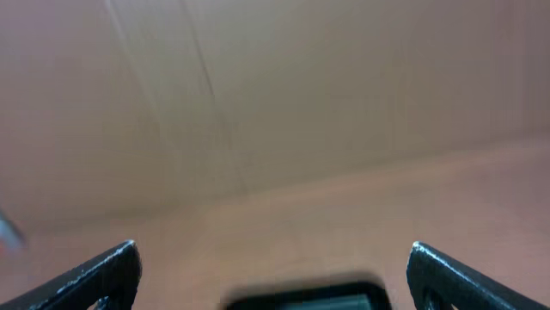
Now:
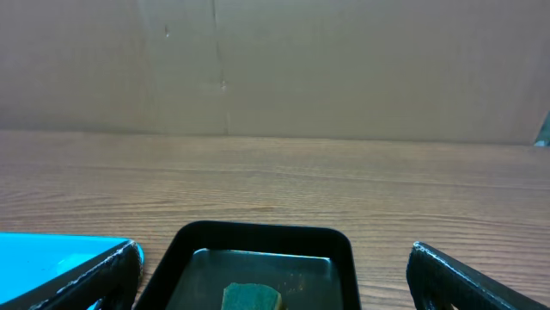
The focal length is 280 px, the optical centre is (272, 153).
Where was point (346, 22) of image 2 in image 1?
[330, 68]
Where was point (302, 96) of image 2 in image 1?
[308, 142]
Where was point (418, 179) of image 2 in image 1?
[442, 195]
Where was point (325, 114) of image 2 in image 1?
[334, 153]
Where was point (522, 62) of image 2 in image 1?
[507, 58]
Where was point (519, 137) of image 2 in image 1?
[535, 125]
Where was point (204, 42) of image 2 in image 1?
[209, 117]
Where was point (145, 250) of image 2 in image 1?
out of view
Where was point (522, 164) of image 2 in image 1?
[547, 154]
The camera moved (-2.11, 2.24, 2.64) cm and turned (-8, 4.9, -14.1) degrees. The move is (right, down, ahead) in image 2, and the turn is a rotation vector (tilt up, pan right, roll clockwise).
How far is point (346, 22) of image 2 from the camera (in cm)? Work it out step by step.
Same point in image 1: (330, 68)
Lens distortion: small
Without the rotation = (330, 68) rotated by (8, -4.9, 14.1) degrees = (332, 40)
Shift in y = 40 - 22 = 18 px
Pixels from centre = 40 - 153 = -113 px
Depth = (focal length × move down - pixels from centre × move ahead) / shift = (280 × 2.24 - (-113) × 2.64) / 18 = (627.2 - (-298.32)) / 18 = 925.52 / 18 = 51.4 cm
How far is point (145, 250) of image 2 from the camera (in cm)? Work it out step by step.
Same point in image 1: out of view, so can't triangulate
Depth by eye ≈ 34.1 cm
